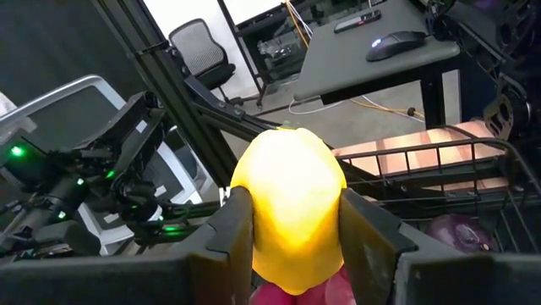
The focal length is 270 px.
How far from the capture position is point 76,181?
1.322 ft

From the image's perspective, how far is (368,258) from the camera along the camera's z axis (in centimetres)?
7.5

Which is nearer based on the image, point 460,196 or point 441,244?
point 441,244

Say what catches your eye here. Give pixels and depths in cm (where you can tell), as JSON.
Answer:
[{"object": "yellow lemon-like fruit", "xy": [287, 207], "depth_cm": 9.4}, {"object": "red fruit", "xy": [279, 294]}]

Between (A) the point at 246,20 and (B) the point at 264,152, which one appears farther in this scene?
(A) the point at 246,20

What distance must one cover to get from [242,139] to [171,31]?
2685 mm

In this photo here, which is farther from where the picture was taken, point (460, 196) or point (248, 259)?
point (460, 196)

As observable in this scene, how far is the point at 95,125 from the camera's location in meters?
0.941

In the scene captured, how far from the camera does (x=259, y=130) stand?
327mm

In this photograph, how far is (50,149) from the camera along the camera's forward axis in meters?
0.385

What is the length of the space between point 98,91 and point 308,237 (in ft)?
3.406

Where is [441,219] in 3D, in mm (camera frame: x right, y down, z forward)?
(164, 64, 265)

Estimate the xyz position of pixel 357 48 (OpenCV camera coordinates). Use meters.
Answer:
(0.225, -0.281, 0.732)

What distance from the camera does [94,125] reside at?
941 mm

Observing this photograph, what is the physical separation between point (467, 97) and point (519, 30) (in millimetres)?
413

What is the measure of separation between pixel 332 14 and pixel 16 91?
96.12 inches

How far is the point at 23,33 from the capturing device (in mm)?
1562

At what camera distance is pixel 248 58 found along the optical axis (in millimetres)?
2823
